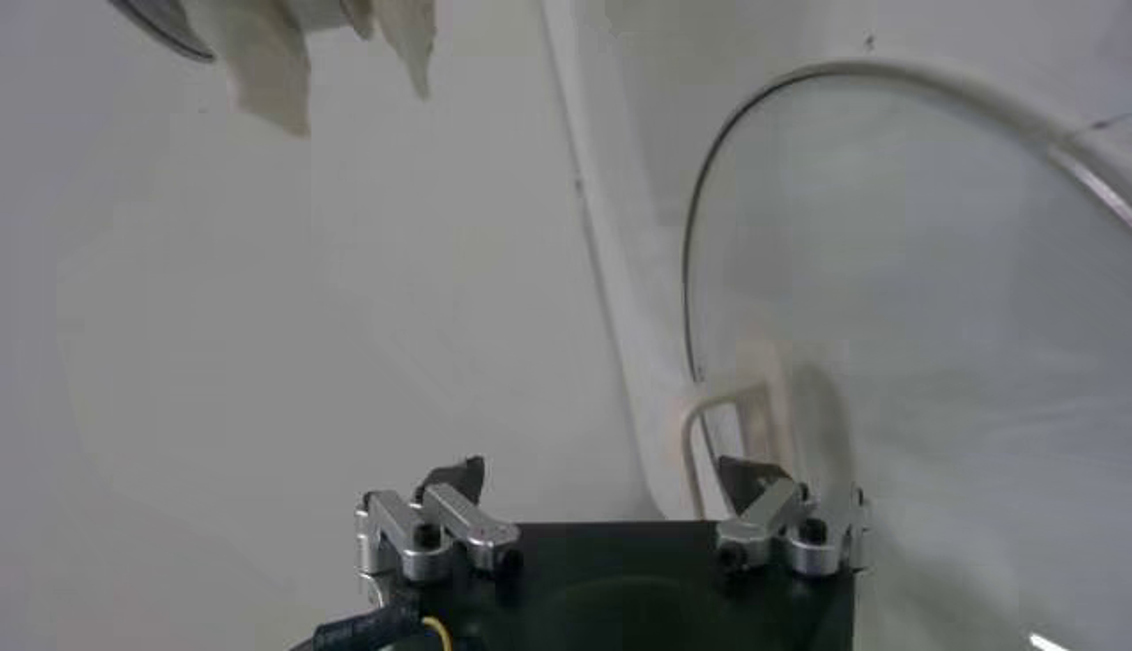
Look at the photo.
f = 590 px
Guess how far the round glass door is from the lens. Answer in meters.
0.176 meters
